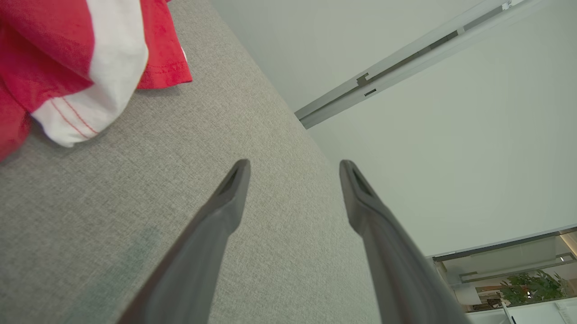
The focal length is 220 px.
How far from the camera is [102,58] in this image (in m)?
0.101

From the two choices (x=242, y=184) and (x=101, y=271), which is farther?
(x=101, y=271)

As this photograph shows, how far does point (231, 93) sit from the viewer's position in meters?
0.264

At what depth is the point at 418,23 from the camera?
52.8cm

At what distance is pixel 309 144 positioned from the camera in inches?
15.79

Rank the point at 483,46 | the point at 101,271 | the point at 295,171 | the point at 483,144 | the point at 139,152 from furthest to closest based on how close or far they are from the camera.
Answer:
1. the point at 483,144
2. the point at 483,46
3. the point at 295,171
4. the point at 139,152
5. the point at 101,271

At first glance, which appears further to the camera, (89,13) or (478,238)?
(478,238)

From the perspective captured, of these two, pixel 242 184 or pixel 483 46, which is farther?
pixel 483 46

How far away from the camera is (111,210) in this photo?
5.00 inches

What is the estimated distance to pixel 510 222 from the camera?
89.6 centimetres

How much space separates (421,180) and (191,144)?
86.4cm

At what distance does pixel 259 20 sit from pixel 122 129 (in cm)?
54.8

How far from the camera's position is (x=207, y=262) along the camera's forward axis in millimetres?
64

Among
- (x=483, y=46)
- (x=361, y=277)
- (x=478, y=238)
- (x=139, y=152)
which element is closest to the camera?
(x=139, y=152)

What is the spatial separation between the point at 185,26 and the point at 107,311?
27.0 cm

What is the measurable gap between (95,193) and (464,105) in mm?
829

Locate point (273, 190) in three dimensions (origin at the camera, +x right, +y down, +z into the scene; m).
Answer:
(-0.017, 0.041, 0.253)

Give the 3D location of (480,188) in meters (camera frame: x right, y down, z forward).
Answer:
(0.723, 0.126, 0.805)

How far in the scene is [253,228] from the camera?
207mm

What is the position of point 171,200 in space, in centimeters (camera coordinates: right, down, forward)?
(-8.4, 3.3, 15.7)

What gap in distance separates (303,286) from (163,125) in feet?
0.681

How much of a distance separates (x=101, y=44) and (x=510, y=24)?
78.4 centimetres

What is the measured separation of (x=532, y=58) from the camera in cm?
53.5
